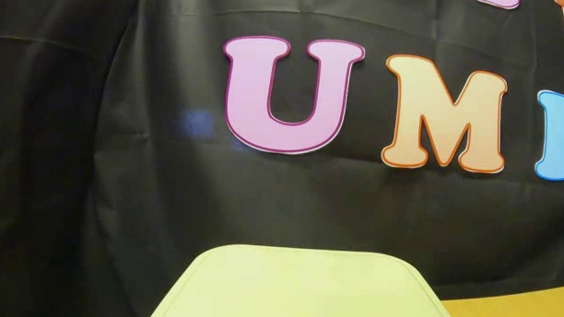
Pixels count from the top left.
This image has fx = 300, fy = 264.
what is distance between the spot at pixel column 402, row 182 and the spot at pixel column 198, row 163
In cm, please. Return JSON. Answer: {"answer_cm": 46.0}
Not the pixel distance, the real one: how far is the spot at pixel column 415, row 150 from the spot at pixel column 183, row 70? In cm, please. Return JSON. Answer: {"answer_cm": 56.5}
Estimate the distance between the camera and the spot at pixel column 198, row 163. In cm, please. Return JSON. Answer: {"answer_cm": 64.9}
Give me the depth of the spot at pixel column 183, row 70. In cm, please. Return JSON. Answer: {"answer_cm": 63.2}
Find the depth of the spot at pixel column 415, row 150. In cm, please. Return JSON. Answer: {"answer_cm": 58.7}
